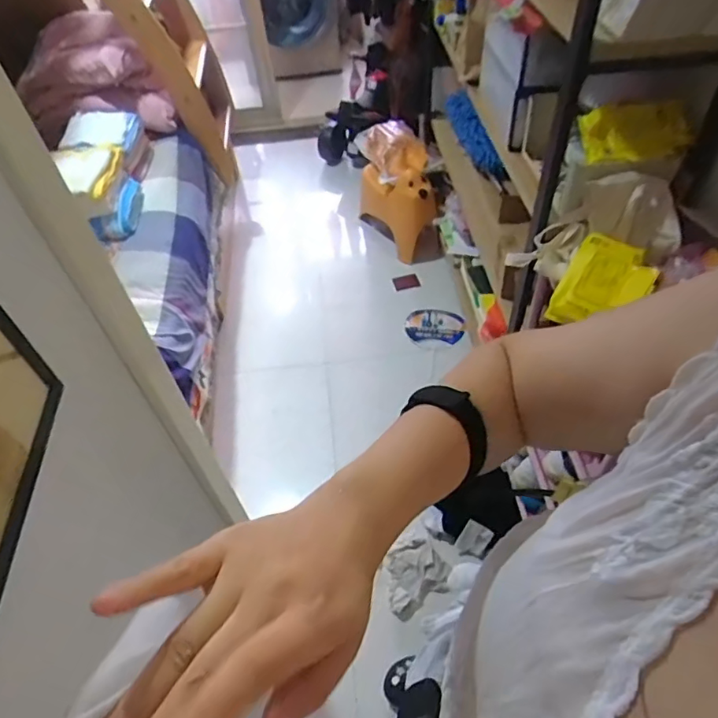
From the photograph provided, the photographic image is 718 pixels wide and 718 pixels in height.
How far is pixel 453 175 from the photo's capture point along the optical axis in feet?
7.39

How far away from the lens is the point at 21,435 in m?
0.35

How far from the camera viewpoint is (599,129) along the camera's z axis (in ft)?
3.44

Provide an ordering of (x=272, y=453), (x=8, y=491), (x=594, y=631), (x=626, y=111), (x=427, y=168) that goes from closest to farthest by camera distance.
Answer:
(x=594, y=631), (x=8, y=491), (x=626, y=111), (x=272, y=453), (x=427, y=168)

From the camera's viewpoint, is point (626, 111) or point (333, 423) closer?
point (626, 111)

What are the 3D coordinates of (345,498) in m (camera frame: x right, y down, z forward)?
(-0.008, 0.077, 0.301)

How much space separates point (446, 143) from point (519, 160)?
3.103ft

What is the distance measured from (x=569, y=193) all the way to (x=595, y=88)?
0.621 ft

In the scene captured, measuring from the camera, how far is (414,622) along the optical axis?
147.3 centimetres

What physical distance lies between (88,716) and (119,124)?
2.34 metres

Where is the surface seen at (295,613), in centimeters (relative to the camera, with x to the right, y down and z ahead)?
(-2.6, 10.5, 22.5)

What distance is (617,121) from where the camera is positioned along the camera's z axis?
104.3 cm

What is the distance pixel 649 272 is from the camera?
0.95 m

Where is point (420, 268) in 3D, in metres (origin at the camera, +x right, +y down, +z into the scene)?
(0.263, -0.388, 2.339)

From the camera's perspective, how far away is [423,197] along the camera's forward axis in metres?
2.26

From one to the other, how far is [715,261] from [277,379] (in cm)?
141.3

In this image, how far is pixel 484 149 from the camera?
195.7 cm

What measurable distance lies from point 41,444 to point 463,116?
2150 mm

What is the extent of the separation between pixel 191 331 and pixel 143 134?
934 millimetres

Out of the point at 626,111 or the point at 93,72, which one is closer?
the point at 626,111

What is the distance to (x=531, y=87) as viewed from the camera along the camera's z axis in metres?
1.25

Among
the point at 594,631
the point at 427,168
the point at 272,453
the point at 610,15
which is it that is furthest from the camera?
the point at 427,168

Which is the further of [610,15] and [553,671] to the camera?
[610,15]
